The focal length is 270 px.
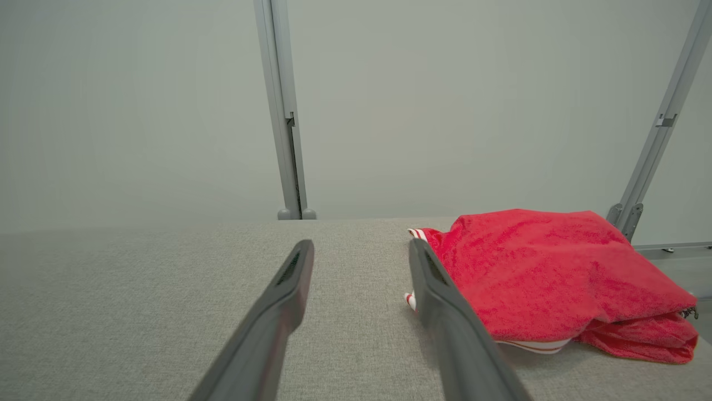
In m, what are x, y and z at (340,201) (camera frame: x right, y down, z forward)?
(-0.039, 0.006, 0.765)

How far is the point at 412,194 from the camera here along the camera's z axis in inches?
29.79

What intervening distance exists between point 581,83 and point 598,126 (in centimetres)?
12.9

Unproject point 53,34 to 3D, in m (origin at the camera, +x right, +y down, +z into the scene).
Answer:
(-0.685, -0.376, 0.579)

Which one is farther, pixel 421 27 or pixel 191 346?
pixel 421 27

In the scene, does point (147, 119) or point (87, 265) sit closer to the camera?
point (87, 265)

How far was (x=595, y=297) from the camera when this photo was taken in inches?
8.43

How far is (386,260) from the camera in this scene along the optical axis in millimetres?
337

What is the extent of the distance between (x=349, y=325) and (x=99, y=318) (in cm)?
25.6

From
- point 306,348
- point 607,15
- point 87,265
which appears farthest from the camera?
point 607,15

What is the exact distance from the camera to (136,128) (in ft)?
2.23

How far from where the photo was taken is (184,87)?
63.9 cm

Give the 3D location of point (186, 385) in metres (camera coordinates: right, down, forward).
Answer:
(-0.128, 0.142, 0.204)

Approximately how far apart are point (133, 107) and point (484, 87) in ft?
2.79

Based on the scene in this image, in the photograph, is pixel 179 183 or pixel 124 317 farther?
pixel 179 183

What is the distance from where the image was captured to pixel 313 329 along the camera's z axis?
244 mm

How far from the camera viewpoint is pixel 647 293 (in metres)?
0.22

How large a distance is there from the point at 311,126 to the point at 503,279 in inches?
22.13

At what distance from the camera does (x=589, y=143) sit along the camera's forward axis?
69.8 centimetres

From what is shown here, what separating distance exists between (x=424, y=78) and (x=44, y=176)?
1.06 metres

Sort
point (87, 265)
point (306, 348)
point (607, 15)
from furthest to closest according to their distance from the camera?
point (607, 15), point (87, 265), point (306, 348)

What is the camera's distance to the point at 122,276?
1.095 ft

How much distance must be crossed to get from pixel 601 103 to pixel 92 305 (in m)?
1.03
